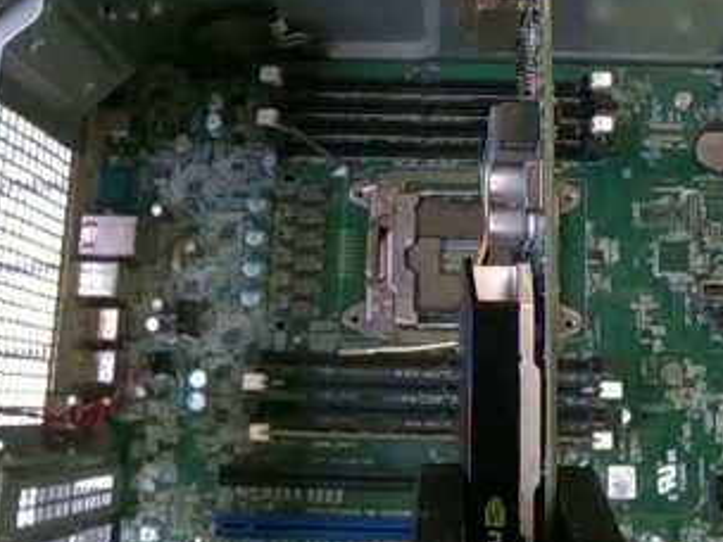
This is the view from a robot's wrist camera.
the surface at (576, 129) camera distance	40.5 centimetres
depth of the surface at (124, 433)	41.5 centimetres
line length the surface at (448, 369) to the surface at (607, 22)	16.0 centimetres
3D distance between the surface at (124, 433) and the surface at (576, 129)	23.5 centimetres
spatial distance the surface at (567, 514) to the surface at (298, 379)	27.9 centimetres
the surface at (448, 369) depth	40.2 centimetres
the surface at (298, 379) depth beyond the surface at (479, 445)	25.9 centimetres
